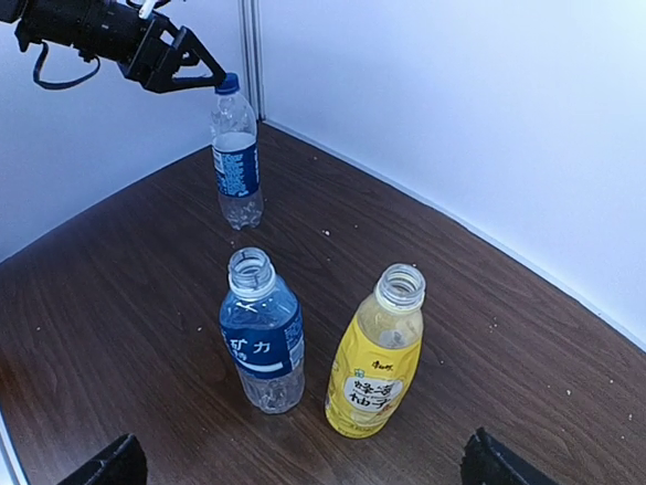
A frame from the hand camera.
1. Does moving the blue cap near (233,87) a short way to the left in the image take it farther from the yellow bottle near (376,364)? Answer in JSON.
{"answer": "yes"}
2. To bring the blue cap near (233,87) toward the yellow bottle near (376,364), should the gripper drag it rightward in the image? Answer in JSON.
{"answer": "yes"}
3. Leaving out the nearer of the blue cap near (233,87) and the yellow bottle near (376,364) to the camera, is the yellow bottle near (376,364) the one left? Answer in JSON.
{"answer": "no"}
